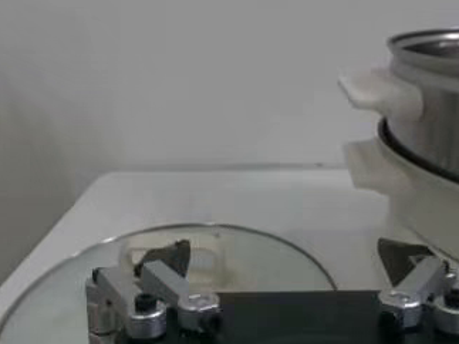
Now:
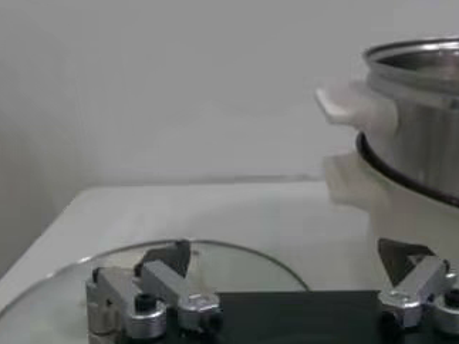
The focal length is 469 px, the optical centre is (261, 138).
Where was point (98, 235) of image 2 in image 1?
[119, 217]
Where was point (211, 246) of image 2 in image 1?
[230, 230]
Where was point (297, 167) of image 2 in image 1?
[314, 154]
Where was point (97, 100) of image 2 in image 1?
[117, 86]
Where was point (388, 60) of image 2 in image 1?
[413, 47]
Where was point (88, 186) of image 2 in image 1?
[107, 171]
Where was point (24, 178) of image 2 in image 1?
[45, 162]
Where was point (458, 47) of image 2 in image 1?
out of view
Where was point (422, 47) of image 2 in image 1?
[447, 36]
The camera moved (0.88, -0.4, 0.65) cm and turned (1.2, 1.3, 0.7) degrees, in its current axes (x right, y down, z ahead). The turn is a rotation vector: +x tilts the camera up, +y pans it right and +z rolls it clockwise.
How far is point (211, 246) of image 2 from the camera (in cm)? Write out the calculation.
In image 1: (230, 230)
Lens distortion: small
Without the rotation = (230, 230) rotated by (-1.2, -1.3, -0.7) degrees = (220, 241)
Shift in x = 220 - 211 = 9 px, too small to triangulate
Estimated depth: about 51.3 cm
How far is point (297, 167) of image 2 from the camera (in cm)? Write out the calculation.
In image 1: (314, 154)
Lens distortion: small
Without the rotation = (314, 154) rotated by (-1.2, -1.3, -0.7) degrees = (304, 163)
Shift in x = 304 - 297 = 7 px, too small to triangulate
Estimated depth: about 69.8 cm
